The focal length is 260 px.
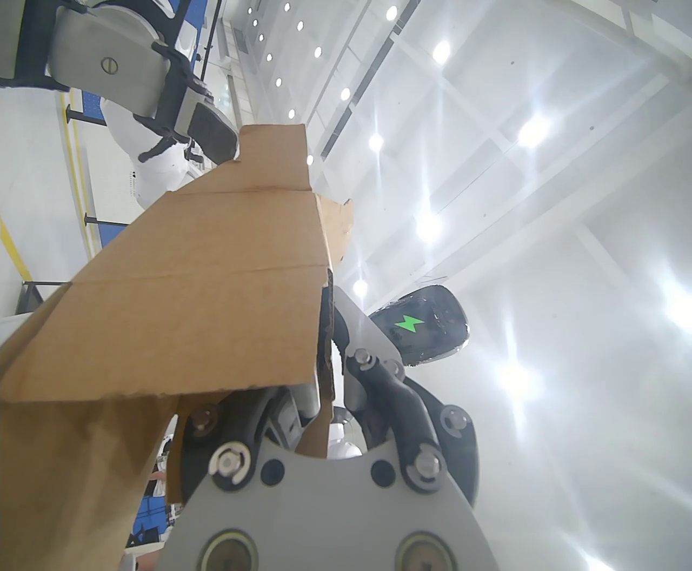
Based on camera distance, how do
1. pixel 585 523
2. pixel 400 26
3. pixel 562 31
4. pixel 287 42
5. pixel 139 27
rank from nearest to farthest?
pixel 139 27, pixel 585 523, pixel 562 31, pixel 400 26, pixel 287 42

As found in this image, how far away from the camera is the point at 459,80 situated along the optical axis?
4058 millimetres

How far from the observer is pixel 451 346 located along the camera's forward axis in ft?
1.74

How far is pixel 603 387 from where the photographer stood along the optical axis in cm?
295.3

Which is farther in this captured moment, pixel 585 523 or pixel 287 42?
pixel 287 42

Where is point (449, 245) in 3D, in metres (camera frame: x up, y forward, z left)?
(0.789, 4.547, -2.105)

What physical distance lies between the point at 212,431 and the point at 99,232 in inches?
188.29

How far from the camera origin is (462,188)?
4.33 meters

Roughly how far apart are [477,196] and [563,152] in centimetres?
125.3

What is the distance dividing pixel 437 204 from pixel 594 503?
4639 mm

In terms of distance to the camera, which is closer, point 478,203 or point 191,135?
point 191,135

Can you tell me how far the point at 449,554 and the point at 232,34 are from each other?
1011.0 cm

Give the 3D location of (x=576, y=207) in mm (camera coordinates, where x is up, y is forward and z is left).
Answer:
(1174, 3474, -3495)

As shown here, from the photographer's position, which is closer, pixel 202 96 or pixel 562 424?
pixel 202 96

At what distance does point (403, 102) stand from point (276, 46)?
3704 mm

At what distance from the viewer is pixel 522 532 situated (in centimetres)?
310.3

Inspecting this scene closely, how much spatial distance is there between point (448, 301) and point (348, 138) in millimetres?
5780

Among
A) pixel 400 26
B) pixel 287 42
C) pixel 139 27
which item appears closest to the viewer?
pixel 139 27

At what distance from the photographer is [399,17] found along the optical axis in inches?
170.43

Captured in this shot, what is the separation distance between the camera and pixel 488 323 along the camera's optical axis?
157.39 inches

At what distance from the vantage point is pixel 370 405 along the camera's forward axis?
8.2 cm

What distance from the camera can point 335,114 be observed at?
560.5 cm

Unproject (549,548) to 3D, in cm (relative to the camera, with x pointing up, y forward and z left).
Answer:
(-323.8, 282.5, -275.3)
